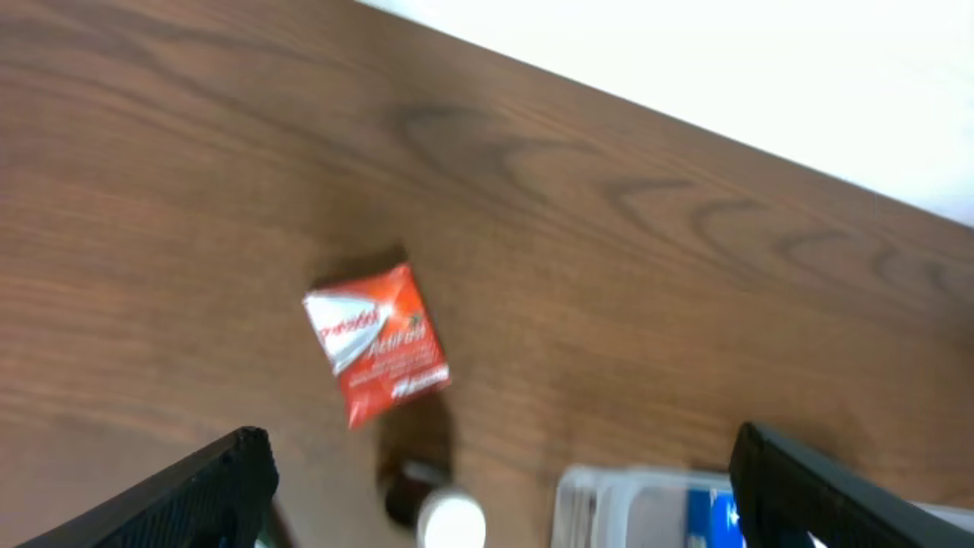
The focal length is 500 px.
### What left-right shift would put the TCP in line with the red-and-white packet in centimetres? Number only. Use signs: + is right.
-7.9

### please estimate depth for the red-and-white packet
I need it in centimetres. Number only.
31.6

